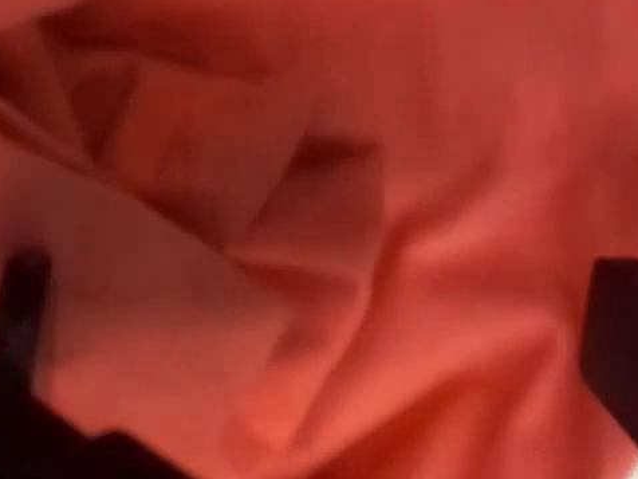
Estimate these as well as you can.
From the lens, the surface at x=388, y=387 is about 199 mm away.
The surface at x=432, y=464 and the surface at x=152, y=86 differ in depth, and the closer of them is the surface at x=152, y=86.
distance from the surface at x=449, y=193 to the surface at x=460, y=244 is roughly 10 mm
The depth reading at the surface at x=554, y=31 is 194 mm.
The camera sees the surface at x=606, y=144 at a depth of 203 mm.
